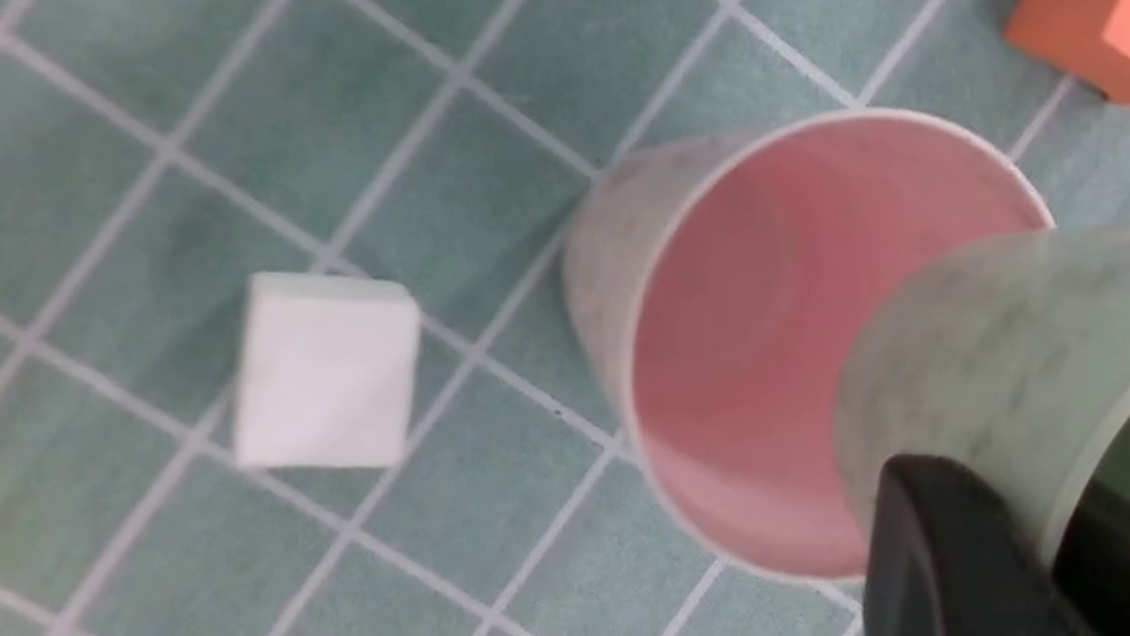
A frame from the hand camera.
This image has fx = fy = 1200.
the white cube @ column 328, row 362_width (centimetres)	3.4
